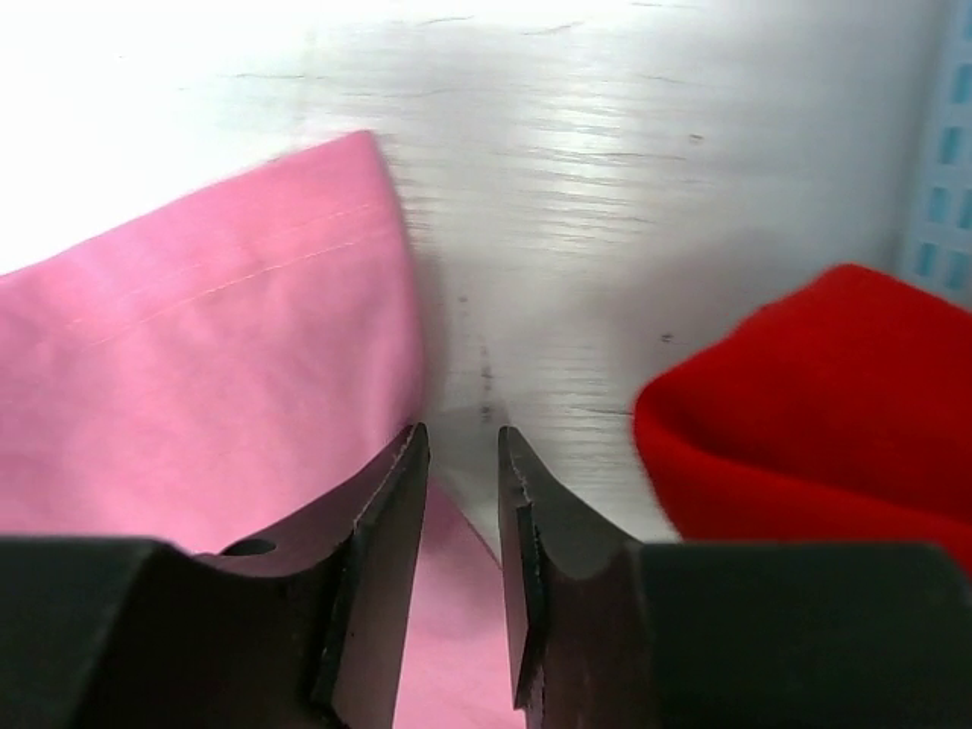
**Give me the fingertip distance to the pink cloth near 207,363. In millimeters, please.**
~64 mm.

